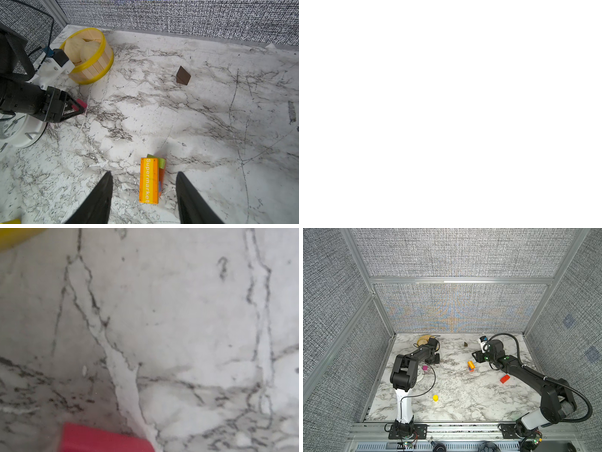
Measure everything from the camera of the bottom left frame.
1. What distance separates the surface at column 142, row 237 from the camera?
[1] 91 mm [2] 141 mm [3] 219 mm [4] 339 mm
1
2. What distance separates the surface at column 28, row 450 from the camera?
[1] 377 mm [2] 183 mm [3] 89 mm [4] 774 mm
3
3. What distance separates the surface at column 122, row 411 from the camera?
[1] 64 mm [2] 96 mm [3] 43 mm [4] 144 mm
2
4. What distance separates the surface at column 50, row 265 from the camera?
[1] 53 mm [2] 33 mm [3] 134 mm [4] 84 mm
4
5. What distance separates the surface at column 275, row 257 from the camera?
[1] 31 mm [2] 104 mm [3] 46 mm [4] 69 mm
2
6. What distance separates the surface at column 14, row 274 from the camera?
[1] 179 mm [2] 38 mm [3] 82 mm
3
